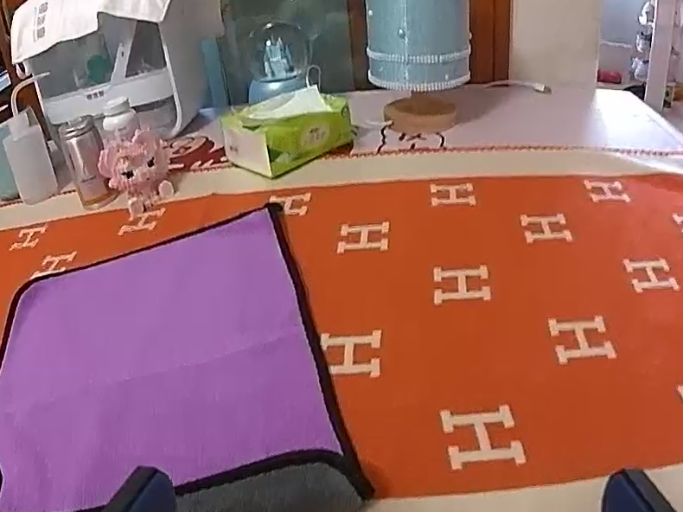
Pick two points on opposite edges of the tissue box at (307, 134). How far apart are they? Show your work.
True size ≈ 16.0 cm
Endpoints: (224, 148), (352, 127)
Apparent size = √((352 - 224)² + (148 - 127)²) = 130 px
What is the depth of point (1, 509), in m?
0.282
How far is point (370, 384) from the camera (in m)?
0.365
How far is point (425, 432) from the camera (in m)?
0.333
